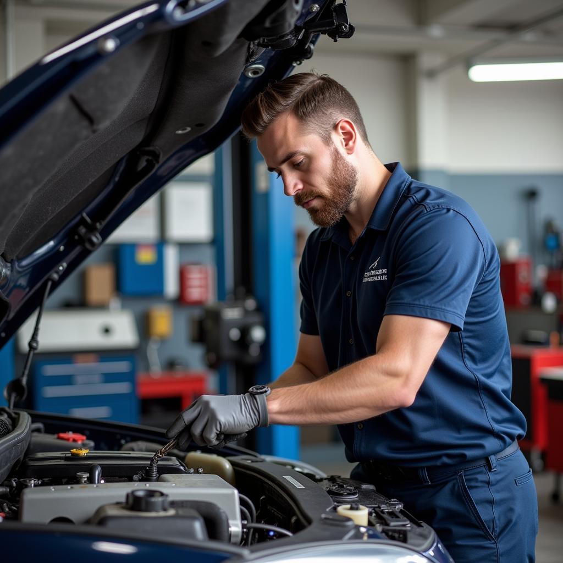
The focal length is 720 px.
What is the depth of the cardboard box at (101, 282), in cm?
531.6
